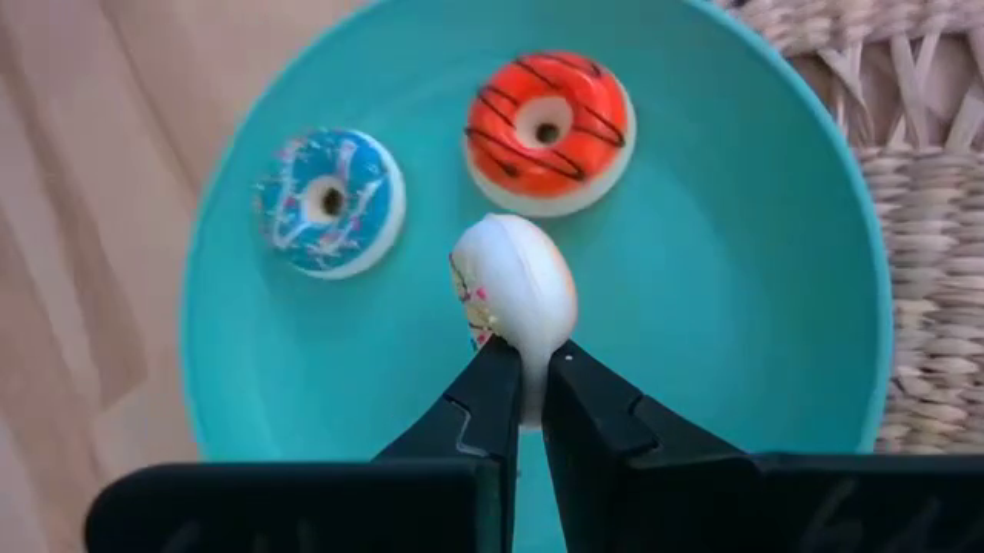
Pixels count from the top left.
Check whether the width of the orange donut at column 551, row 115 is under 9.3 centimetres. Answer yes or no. Yes.
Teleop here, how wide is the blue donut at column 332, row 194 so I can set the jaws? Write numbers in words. Five centimetres.
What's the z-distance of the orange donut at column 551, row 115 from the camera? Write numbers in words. Fourteen centimetres.
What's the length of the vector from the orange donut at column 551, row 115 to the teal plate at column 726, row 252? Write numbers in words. Six centimetres.
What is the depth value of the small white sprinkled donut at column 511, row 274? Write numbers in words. Nine centimetres.
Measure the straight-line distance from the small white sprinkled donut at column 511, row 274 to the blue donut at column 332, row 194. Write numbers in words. Nine centimetres.
